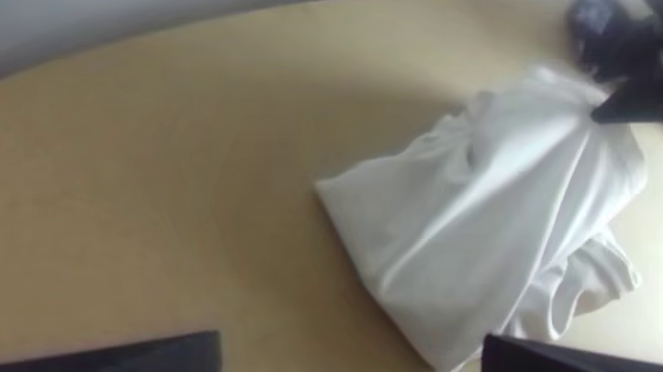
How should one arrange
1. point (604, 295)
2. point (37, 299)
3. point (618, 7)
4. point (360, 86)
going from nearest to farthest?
1. point (37, 299)
2. point (604, 295)
3. point (360, 86)
4. point (618, 7)

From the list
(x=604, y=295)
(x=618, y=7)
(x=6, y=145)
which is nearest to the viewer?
(x=6, y=145)

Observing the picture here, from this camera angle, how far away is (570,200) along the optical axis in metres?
0.371

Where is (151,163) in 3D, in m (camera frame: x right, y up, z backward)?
(-0.147, 0.020, -0.377)

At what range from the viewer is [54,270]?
316 millimetres

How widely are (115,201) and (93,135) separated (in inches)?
2.65

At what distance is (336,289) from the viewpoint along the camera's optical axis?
1.202 ft

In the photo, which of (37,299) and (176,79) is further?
(176,79)

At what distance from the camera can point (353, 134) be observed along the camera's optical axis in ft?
1.443

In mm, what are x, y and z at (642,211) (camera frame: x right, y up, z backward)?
(379, -25, -505)

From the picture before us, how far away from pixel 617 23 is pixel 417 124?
35.8 centimetres

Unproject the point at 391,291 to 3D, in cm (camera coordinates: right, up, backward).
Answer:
(4.5, -7.9, -35.6)

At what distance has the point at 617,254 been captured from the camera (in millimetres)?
389

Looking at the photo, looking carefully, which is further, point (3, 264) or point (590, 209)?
point (590, 209)

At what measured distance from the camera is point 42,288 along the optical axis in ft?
1.009

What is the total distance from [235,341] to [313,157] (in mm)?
170

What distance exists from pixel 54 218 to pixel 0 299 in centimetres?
7.7

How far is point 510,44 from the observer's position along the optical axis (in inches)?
22.61

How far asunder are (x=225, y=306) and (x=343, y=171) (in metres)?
0.154

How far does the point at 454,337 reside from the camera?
13.39 inches

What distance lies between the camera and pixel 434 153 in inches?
15.78

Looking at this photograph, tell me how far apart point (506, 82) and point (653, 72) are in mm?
212

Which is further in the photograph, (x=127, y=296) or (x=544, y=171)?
(x=544, y=171)
